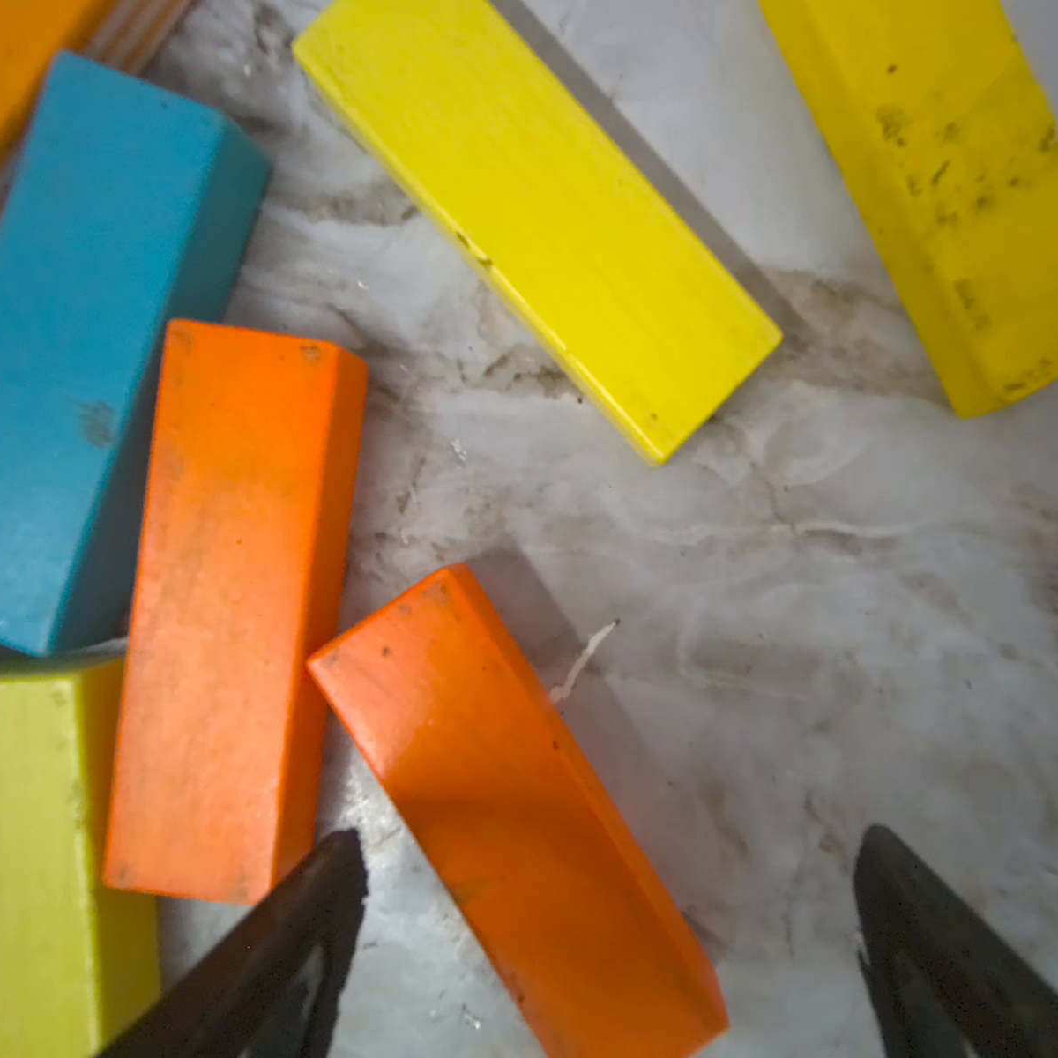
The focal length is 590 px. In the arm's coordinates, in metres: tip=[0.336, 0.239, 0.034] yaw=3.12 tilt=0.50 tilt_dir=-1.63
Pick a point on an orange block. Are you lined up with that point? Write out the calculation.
Orange block: at (510, 799)
Spot straight below the gripper: (615, 856)
Gap right in the picture ≈ -0.017 m
Gap up in the picture ≈ 0.009 m
Picture right, in the arm's axes = (cos(yaw), sin(yaw)) = (cos(3.12), sin(3.12)) = (-1.000, 0.022)
Picture up, in the arm's axes = (-sin(yaw), cos(yaw)) = (-0.022, -1.000)
Move = gap right × picture right + gap up × picture up = -0.017 × (-1.000, 0.022) + 0.009 × (-0.022, -1.000) = (0.017, -0.009) m
New position = tip + move = (0.336, 0.239) + (0.017, -0.009) = (0.353, 0.230) m
Length of the move = √(0.017² + (-0.009)²) = 0.019 m
Lined up (within 0.02 m)? 0.019 < 0.02, so yes
